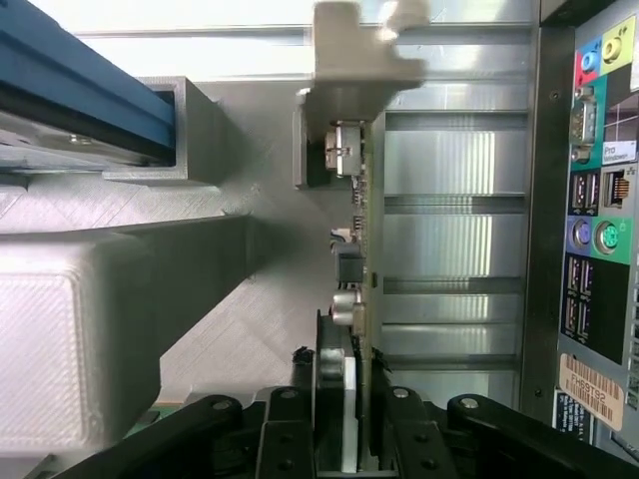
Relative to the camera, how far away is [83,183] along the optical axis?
7.29 inches

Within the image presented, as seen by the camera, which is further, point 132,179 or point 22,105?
point 132,179

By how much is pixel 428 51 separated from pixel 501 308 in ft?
0.424

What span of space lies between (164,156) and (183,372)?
0.109 m

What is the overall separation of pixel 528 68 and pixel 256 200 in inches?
5.53

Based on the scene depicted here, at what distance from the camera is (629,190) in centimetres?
13.6

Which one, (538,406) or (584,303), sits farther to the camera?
(538,406)

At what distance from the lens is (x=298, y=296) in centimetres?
19.0

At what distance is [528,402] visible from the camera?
18.3cm

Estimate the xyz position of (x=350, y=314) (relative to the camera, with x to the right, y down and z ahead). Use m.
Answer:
(0.010, 0.023, 0.126)

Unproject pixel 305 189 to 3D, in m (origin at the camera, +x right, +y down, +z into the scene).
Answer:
(-0.006, -0.025, 0.177)

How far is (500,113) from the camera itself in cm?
18.5

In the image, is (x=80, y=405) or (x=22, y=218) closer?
(x=80, y=405)

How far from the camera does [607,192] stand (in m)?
0.147

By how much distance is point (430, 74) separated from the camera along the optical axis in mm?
184

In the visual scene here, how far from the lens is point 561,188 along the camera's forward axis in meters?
0.170

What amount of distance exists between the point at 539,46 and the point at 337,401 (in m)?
0.166

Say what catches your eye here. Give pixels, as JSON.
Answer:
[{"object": "gpu", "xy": [362, 250]}]
